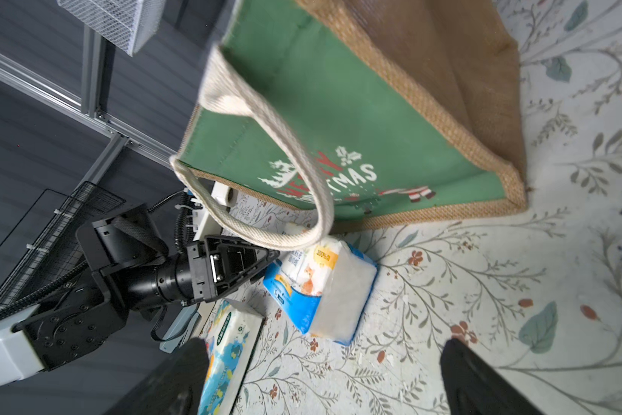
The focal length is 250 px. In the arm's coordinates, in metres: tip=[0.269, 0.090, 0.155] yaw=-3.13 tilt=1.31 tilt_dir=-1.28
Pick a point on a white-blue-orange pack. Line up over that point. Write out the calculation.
White-blue-orange pack: at (327, 292)
Going straight down, the gripper lands at: (488, 398)
Error right in the picture ≈ -0.097 m
Error up in the picture ≈ 0.084 m
Picture right, in the arm's axes = (cos(yaw), sin(yaw)) = (cos(-3.13), sin(-3.13)) = (-1.000, -0.012)
Picture up, in the arm's axes = (-sin(yaw), cos(yaw)) = (0.012, -1.000)
Move = error right * picture right + error up * picture up = -0.097 * (-1.000, -0.012) + 0.084 * (0.012, -1.000) = (0.098, -0.083) m
New position = tip + move = (0.269, 0.090) + (0.098, -0.083) = (0.367, 0.007) m
Distance to move = sqrt(0.098^2 + (-0.083)^2) = 0.128 m
Already lined up (within 0.02 m)? 0.128 >= 0.02, so no
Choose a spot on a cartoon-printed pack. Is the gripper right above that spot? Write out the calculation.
Cartoon-printed pack: at (227, 362)
Going straight down, the gripper lands at: (488, 398)
Error right in the picture ≈ -0.333 m
Error up in the picture ≈ 0.066 m
Picture right, in the arm's axes = (cos(yaw), sin(yaw)) = (cos(-3.13), sin(-3.13)) = (-1.000, -0.012)
Picture up, in the arm's axes = (-sin(yaw), cos(yaw)) = (0.012, -1.000)
Move = error right * picture right + error up * picture up = -0.333 * (-1.000, -0.012) + 0.066 * (0.012, -1.000) = (0.334, -0.062) m
New position = tip + move = (0.269, 0.090) + (0.334, -0.062) = (0.603, 0.028) m
Distance to move = sqrt(0.334^2 + (-0.062)^2) = 0.340 m
Lined up (within 0.02 m)? 0.340 >= 0.02, so no
